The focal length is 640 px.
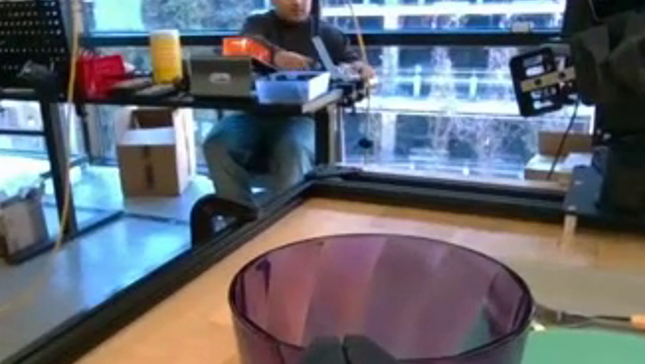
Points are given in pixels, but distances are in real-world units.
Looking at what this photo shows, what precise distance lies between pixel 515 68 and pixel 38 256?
8.931ft

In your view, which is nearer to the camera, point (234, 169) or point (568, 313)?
point (568, 313)

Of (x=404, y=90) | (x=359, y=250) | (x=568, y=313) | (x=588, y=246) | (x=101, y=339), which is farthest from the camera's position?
(x=404, y=90)

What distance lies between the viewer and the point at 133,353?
450 mm

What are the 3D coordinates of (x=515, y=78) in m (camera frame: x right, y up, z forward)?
(0.171, 0.091, 0.600)

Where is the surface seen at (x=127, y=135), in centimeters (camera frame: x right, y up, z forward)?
(-109.1, 25.5, 355.4)

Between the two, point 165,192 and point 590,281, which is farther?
point 165,192

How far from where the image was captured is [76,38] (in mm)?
2324

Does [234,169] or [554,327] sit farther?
[234,169]

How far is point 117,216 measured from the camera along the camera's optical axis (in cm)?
333.2

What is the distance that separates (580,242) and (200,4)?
3.450 m

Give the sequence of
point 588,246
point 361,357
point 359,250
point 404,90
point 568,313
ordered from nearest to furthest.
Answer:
point 361,357 < point 359,250 < point 568,313 < point 588,246 < point 404,90

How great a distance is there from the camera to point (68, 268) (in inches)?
107.35

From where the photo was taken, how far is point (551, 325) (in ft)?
1.641

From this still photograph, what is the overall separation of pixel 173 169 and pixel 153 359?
3.169m

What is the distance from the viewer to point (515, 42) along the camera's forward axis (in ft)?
11.027

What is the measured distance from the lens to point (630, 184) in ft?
2.309

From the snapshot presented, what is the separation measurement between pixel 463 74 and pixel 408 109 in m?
0.331

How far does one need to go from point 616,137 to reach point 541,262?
0.195 metres

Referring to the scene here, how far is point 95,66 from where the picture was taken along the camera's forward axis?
2.477 metres

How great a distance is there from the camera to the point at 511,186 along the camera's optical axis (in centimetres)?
83.2

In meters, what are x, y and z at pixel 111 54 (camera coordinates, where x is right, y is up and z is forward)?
(-0.841, 0.502, 2.559)

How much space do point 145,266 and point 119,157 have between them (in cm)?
97.9
